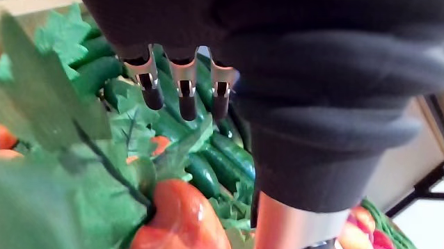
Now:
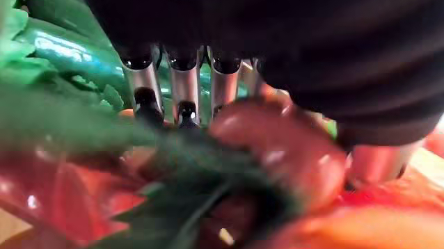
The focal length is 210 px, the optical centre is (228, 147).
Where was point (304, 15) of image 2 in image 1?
on the gripper
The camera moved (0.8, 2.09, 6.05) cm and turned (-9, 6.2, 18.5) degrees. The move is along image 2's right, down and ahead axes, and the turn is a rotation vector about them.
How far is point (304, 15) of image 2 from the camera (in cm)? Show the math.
Match in image 1: it moves with the camera, so can't triangulate
Depth ≈ 3.9 cm
